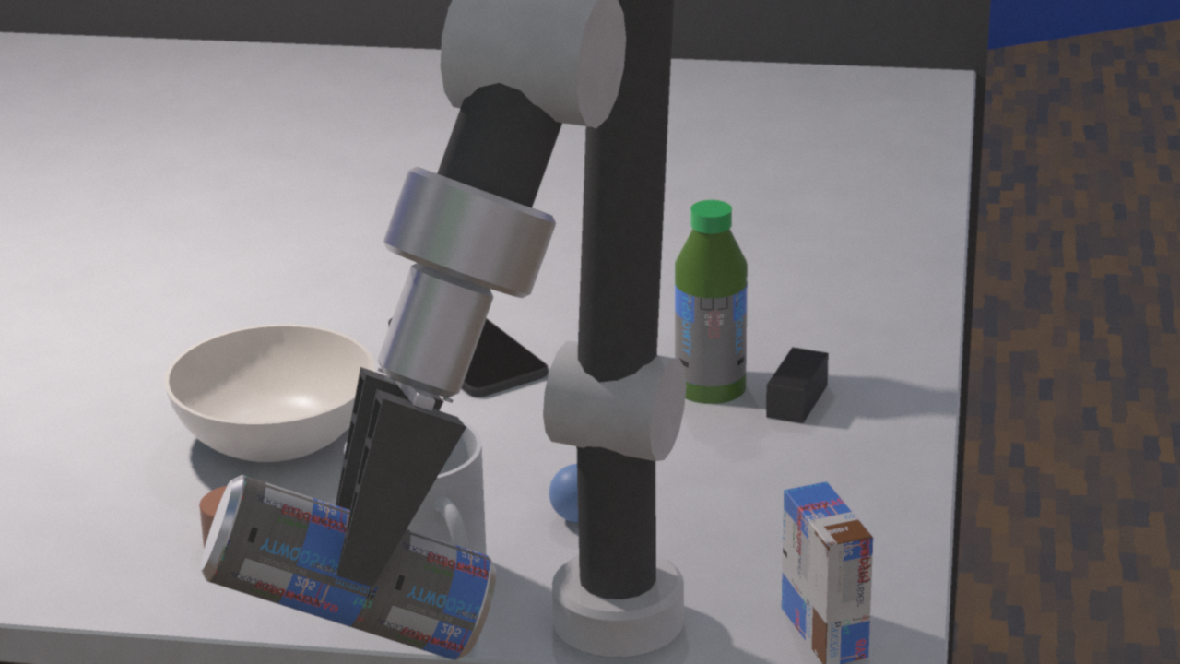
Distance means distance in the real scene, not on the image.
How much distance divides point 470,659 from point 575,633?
68 millimetres

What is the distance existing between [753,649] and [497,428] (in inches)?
13.08

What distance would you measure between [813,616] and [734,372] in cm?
32.7

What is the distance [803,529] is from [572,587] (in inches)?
5.94

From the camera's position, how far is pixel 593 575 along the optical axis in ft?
5.255

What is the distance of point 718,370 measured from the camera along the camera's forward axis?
1881mm

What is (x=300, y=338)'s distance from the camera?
1.900 metres

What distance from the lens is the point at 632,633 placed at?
159.5 cm

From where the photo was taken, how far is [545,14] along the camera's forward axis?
1191 mm

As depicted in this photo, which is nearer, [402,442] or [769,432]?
[402,442]

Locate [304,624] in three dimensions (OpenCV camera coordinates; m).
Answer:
(-0.183, 0.188, 1.647)

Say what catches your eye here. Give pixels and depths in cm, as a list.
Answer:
- box (827, 573): 156.2 cm

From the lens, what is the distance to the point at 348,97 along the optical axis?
2432 millimetres

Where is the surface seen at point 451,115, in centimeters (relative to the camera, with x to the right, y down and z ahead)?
(-12.9, -20.1, 238.8)

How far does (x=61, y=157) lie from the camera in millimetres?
2319

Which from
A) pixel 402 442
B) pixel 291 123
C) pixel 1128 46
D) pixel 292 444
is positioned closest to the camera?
pixel 402 442

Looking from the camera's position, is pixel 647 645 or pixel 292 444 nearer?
pixel 647 645

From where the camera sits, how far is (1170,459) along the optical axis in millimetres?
3347
